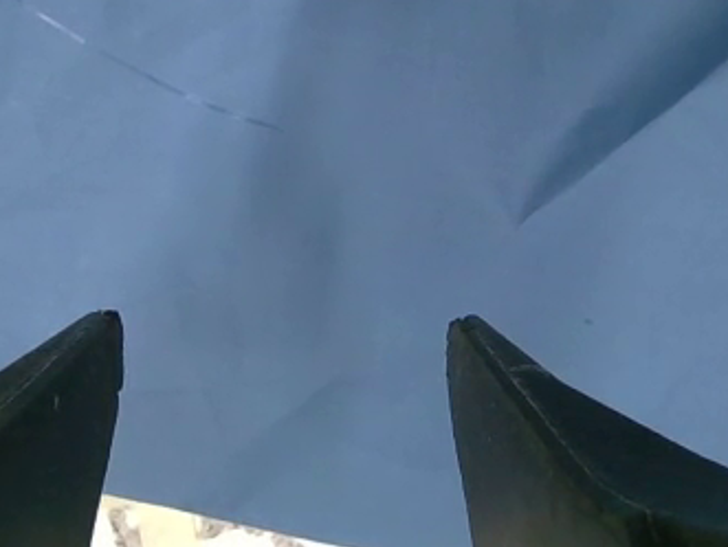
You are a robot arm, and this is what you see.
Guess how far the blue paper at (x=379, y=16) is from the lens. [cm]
22.4
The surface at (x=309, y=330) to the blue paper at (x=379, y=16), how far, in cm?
11.2
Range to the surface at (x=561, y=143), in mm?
240
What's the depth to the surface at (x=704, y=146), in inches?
9.2
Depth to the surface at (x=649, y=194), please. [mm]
245
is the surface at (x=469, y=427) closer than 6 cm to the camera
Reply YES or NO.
NO
